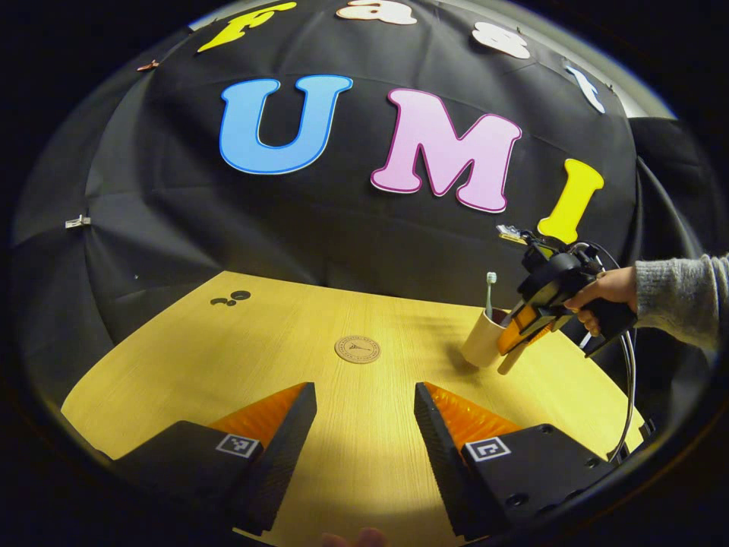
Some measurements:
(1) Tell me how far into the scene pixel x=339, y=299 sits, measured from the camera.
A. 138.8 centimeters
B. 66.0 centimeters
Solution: B.
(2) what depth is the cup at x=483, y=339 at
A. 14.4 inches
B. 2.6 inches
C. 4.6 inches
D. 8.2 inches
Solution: A.
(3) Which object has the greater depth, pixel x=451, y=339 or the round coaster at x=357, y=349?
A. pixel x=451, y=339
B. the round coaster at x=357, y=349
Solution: A.
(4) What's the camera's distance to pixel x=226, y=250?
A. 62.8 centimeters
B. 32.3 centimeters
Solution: A.
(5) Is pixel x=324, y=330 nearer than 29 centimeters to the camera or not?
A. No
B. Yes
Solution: A.
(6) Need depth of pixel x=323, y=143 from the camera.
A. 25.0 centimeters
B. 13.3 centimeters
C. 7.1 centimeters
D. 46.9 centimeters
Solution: D.
